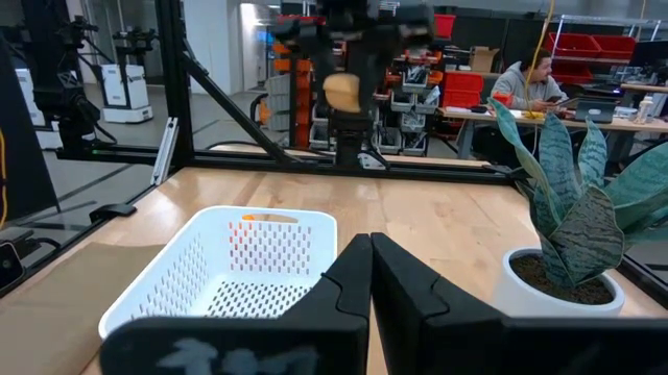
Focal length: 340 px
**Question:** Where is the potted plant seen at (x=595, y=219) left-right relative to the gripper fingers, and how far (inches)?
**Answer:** About 6.6 in to the right, I think.

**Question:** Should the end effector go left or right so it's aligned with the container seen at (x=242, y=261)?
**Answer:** left

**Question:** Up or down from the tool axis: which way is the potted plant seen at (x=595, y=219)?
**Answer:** Go down.

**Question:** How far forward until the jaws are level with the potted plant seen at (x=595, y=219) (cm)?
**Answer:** Around 11.2 cm to go.

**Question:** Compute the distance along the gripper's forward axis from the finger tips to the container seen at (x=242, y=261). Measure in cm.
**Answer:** Approx. 22.9 cm.

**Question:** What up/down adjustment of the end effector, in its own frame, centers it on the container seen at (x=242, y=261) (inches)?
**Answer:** It's 6.1 in down.

